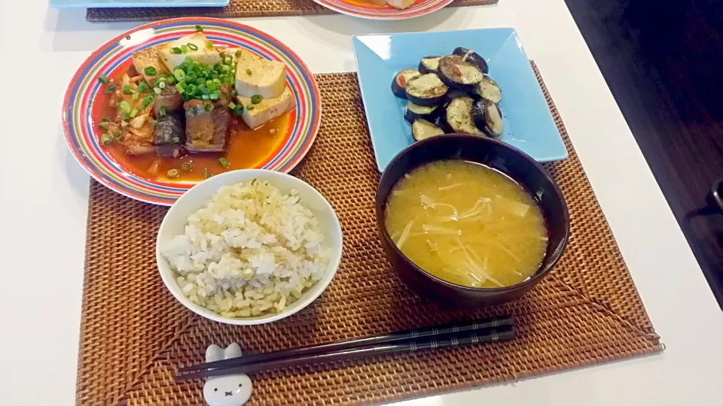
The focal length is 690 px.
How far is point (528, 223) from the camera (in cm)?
46.4
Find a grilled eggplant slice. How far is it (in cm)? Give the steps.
Pixel: (425, 90)
Edge pixels: (404, 89), (448, 89)
Size in pixels = 448 - 404 = 44 px
Physical size: about 3.5 cm
Distance from the camera = focal length * physical size / size in pixels = 690 * 3.5 / 44 = 54.9 cm
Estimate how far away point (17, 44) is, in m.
0.580
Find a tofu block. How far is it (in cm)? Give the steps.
Pixel: (190, 53)
Edge pixels: (160, 53), (218, 51)
Size in pixels = sqrt((218 - 160)^2 + (53 - 51)^2) = 58 px
Physical size: about 4.5 cm
Distance from the camera = focal length * physical size / size in pixels = 690 * 4.5 / 58 = 53.5 cm
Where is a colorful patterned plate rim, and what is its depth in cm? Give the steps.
Pixel: (160, 35)
Edge pixels: (62, 121), (315, 80)
Size in pixels = sqrt((315 - 62)^2 + (121 - 80)^2) = 256 px
Physical size: about 19.9 cm
Distance from the camera = focal length * physical size / size in pixels = 690 * 19.9 / 256 = 53.6 cm
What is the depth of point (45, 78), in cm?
56.1
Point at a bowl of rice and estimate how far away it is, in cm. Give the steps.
Pixel: (249, 247)
Edge pixels: (156, 259), (341, 235)
Size in pixels = sqrt((341 - 156)^2 + (259 - 235)^2) = 187 px
Physical size: about 11.9 cm
Distance from the camera = focal length * physical size / size in pixels = 690 * 11.9 / 187 = 43.9 cm
